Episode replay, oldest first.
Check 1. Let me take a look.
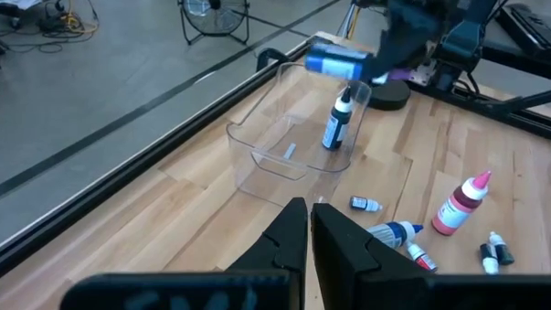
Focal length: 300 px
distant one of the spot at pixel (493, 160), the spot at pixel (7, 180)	The spot at pixel (7, 180)
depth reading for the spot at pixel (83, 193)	399 mm
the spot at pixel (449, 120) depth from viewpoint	647 mm
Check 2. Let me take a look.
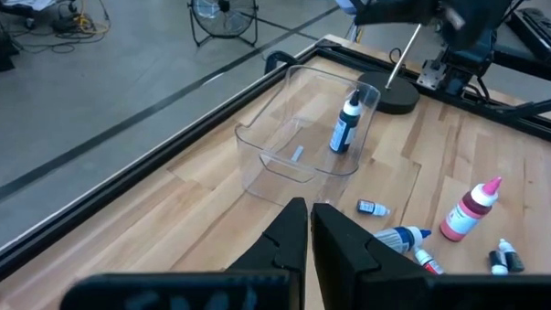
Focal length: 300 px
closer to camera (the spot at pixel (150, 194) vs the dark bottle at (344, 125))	The spot at pixel (150, 194)
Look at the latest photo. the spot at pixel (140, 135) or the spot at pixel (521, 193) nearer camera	The spot at pixel (521, 193)
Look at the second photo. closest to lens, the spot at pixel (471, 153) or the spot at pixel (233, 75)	The spot at pixel (471, 153)
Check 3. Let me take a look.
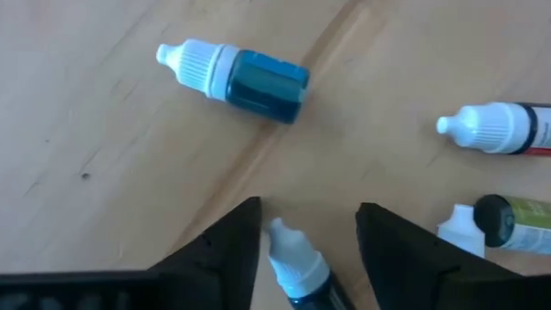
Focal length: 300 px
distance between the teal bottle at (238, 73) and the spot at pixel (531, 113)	96 mm
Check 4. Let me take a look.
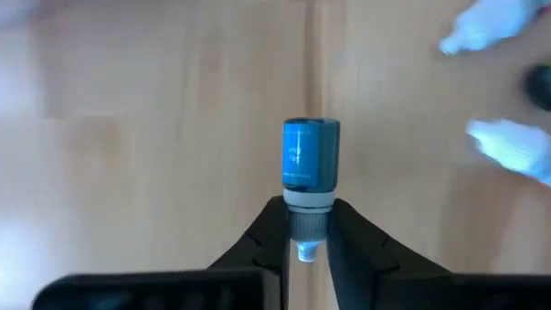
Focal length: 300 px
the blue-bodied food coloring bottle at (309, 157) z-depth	87 mm
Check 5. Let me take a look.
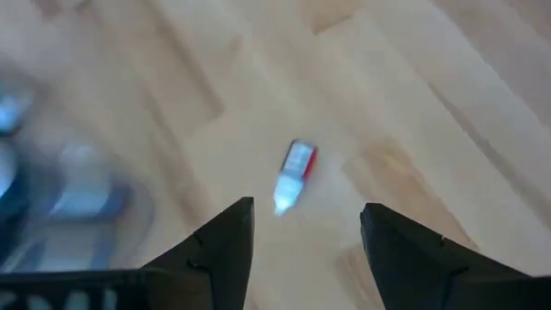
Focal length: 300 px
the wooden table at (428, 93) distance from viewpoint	217 mm
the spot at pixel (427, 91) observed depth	217 mm
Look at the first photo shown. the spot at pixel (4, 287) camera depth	320 mm
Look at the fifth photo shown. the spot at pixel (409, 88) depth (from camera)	219 mm
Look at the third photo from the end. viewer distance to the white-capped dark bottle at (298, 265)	95 mm
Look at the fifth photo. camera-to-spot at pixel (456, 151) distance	206 mm
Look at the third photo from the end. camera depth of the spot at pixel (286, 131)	107 mm
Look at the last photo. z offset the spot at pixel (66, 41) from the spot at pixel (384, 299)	166 mm
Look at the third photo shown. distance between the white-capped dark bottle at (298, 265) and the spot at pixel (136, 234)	60 mm
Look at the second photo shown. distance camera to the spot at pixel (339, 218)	86 mm
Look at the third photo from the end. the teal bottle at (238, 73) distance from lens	89 mm
